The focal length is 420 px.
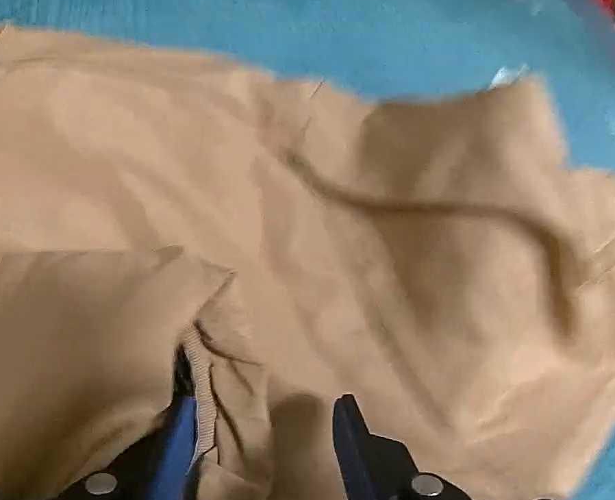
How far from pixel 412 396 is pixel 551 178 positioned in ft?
0.316

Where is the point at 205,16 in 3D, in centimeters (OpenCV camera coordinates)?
(-5.9, -14.9, 22.9)

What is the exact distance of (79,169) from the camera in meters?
0.133

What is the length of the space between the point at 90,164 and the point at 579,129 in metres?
0.464

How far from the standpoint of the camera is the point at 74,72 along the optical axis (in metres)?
0.148

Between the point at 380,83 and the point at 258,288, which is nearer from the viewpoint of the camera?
the point at 258,288

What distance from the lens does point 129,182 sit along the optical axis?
0.137m

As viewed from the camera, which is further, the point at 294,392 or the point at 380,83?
the point at 380,83

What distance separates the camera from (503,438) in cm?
14.3

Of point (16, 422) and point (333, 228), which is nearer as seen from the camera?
point (16, 422)

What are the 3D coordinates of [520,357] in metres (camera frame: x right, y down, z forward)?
(0.081, 0.038, 0.141)

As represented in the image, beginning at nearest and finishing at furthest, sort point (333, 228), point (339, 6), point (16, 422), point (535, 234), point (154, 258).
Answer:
point (16, 422) → point (154, 258) → point (535, 234) → point (333, 228) → point (339, 6)

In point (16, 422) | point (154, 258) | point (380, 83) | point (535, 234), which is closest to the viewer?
point (16, 422)

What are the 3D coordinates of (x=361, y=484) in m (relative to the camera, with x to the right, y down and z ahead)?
(0.013, 0.050, 0.079)

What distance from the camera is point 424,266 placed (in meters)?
0.147

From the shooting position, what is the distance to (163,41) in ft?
0.680

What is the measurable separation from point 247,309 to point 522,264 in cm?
9.9

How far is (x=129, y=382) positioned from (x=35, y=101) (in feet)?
0.398

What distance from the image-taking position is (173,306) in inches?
4.33

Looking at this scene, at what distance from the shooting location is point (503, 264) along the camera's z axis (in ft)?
0.450

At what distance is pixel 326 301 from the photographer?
0.147 meters

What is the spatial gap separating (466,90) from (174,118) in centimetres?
24.2

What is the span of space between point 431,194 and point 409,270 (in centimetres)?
2.9
